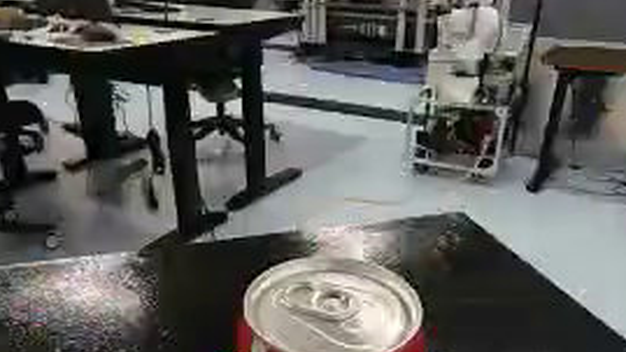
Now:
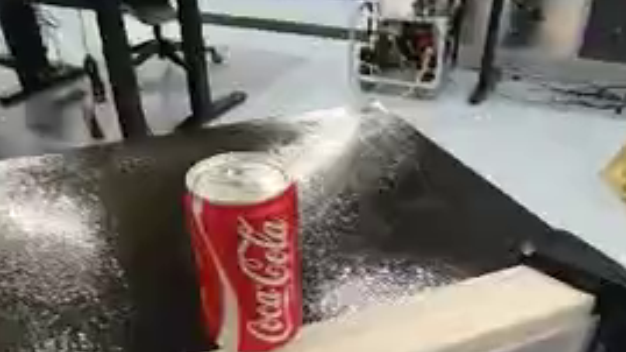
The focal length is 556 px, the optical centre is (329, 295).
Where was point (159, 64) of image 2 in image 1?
[219, 139]
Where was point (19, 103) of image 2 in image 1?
[83, 170]
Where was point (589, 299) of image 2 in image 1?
out of view
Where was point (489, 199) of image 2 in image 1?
out of view
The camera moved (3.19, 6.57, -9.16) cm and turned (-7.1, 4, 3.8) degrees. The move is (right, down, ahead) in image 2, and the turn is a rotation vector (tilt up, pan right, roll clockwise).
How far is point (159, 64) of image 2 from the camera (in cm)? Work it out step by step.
In image 1: (219, 139)
Lens distortion: small
Corrected for the turn = (219, 139) rotated by (7.1, -4, -3.8) degrees = (159, 68)
Shift in y = 68 - 64 = 4 px, too small to triangulate
Estimated depth ≈ 334.3 cm
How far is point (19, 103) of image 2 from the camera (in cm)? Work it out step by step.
In image 1: (83, 170)
Lens distortion: small
Corrected for the turn = (83, 170) rotated by (7.1, -4, -3.8) degrees = (14, 109)
Shift in y = 109 - 103 = 6 px, too small to triangulate
Estimated depth ≈ 288.3 cm
